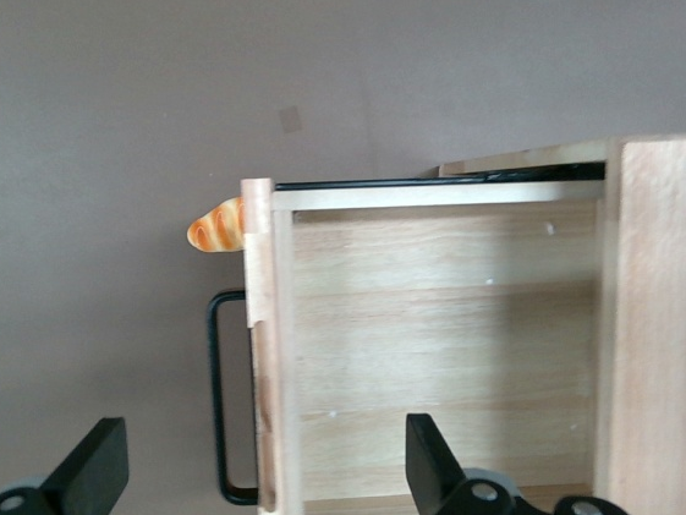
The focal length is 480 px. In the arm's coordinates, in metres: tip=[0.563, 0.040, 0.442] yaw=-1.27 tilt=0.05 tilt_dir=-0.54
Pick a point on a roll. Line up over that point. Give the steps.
Roll: pixel (219, 224)
Where the gripper would land: (269, 306)
Gap right in the picture ~ -0.063 m
Gap up in the picture ~ 0.030 m
Picture right, in the arm's axes = (cos(yaw), sin(yaw)) = (cos(-1.27), sin(-1.27)) = (0.296, -0.955)
Picture up, in the arm's axes = (-sin(yaw), cos(yaw)) = (0.955, 0.296)
Move = gap right * picture right + gap up * picture up = -0.063 * (0.296, -0.955) + 0.030 * (0.955, 0.296) = (0.010, 0.069) m
Goal = tip + move = (0.563, 0.040) + (0.010, 0.069) = (0.573, 0.109) m
Distance to move = sqrt(0.010**2 + 0.069**2) = 0.070 m
Lined up to begin with (within 0.02 m)? 0.070 >= 0.02, so no
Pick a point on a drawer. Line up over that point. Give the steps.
Drawer: pixel (443, 314)
Where the gripper would land: (269, 306)
Gap right in the picture ~ 0.145 m
Gap up in the picture ~ -0.037 m
Picture right, in the arm's axes = (cos(yaw), sin(yaw)) = (cos(-1.27), sin(-1.27)) = (0.296, -0.955)
Picture up, in the arm's axes = (-sin(yaw), cos(yaw)) = (0.955, 0.296)
Move = gap right * picture right + gap up * picture up = 0.145 * (0.296, -0.955) + (-0.037) * (0.955, 0.296) = (0.008, -0.149) m
Goal = tip + move = (0.563, 0.040) + (0.008, -0.149) = (0.571, -0.109) m
Distance to move = sqrt(0.008**2 + (-0.149)**2) = 0.149 m
Lined up to begin with (within 0.02 m)? 0.149 >= 0.02, so no
